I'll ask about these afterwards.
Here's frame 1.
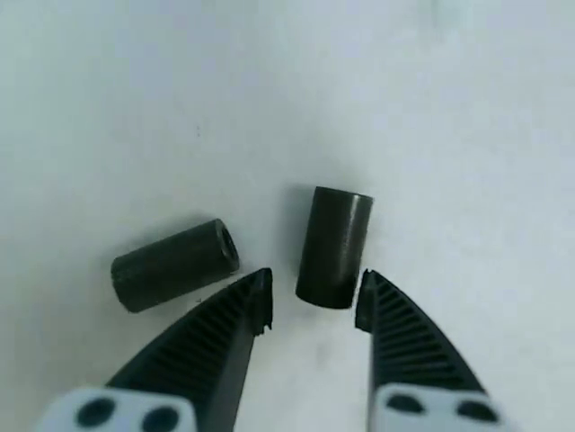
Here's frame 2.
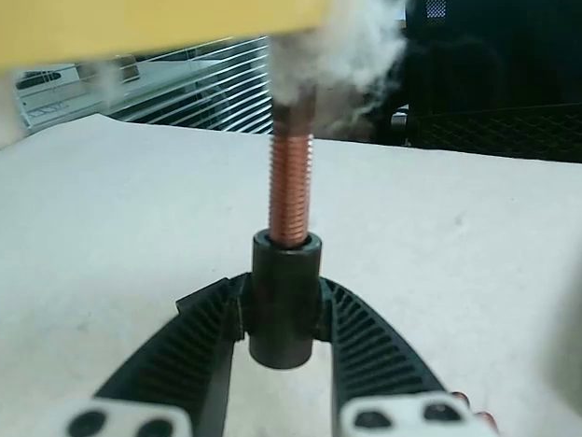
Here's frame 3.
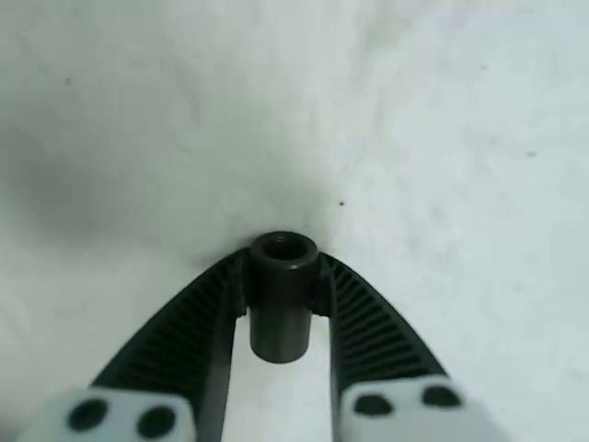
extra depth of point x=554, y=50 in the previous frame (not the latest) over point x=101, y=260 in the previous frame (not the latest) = 11.4 in
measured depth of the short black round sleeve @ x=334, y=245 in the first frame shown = 5.2 in
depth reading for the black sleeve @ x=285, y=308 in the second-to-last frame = 4.6 in
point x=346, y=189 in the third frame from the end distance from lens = 5.9 in
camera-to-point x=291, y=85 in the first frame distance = 5.8 in
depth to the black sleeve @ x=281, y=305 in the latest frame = 4.8 in
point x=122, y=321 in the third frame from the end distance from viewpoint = 5.9 in
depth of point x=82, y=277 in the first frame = 5.9 in
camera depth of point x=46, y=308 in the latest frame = 5.4 in
